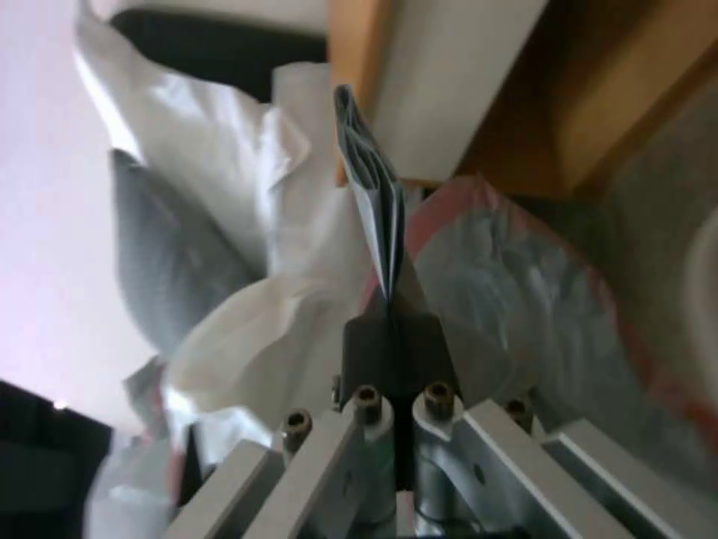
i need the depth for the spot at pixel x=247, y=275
It's roughly 0.643 metres from the lens.
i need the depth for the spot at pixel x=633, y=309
It's roughly 0.547 metres from the lens.
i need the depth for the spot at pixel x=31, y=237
It's roughly 1.050 metres from the lens.
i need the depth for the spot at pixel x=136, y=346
It's roughly 1.681 metres from the lens.
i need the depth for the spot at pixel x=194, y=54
It's roughly 0.653 metres from the lens.
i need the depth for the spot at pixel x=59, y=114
It's roughly 0.768 metres from the lens.
